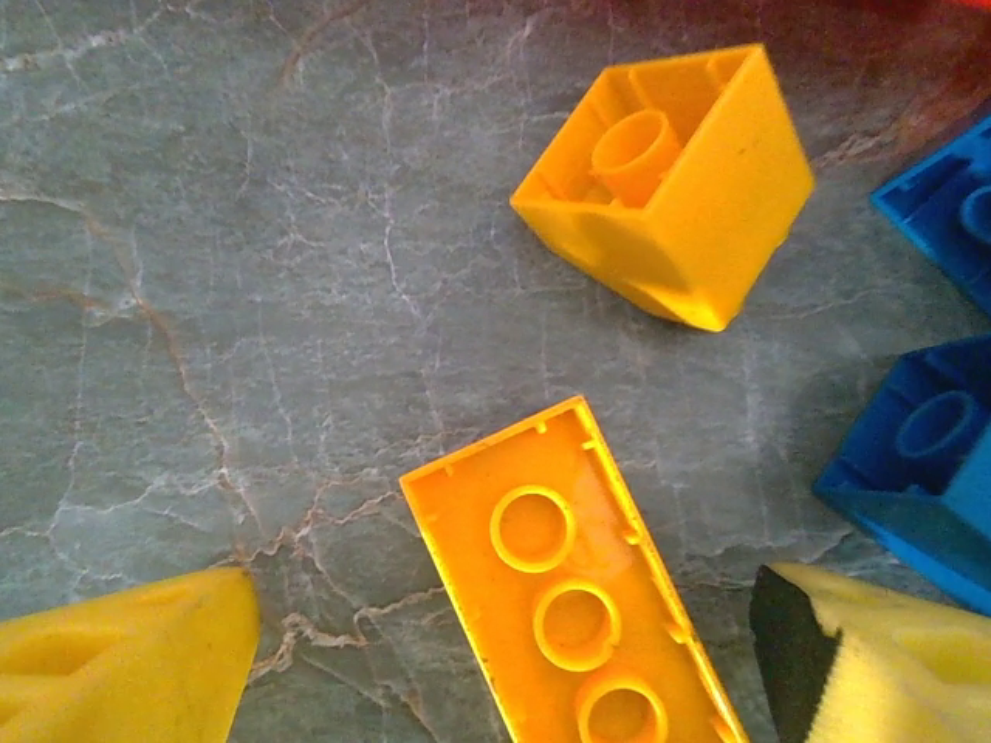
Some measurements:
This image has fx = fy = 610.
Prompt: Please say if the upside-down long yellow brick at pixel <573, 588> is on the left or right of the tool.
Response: right

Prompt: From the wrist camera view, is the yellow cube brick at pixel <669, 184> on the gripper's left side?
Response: No.

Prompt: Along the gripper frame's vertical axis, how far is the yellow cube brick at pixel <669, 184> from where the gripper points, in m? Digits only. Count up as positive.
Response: 0.059

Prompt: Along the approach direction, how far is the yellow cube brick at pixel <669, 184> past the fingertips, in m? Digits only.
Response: 0.016

